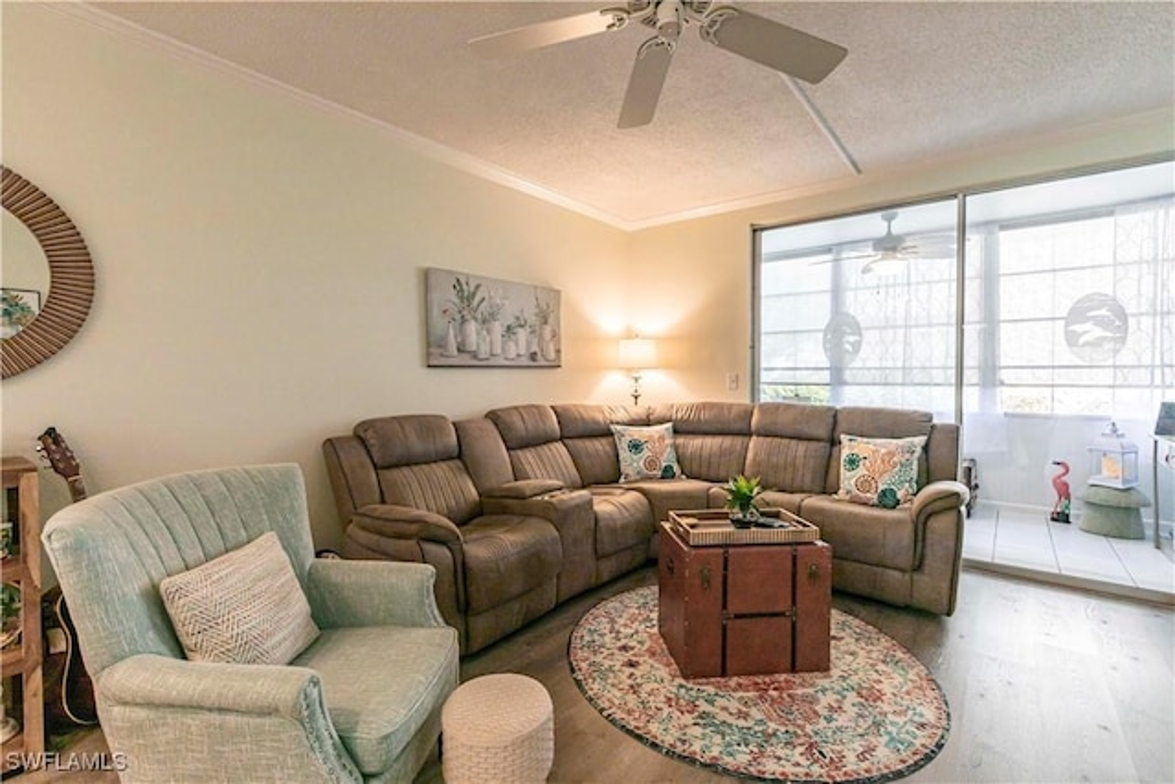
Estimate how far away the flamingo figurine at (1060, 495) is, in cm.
341.2
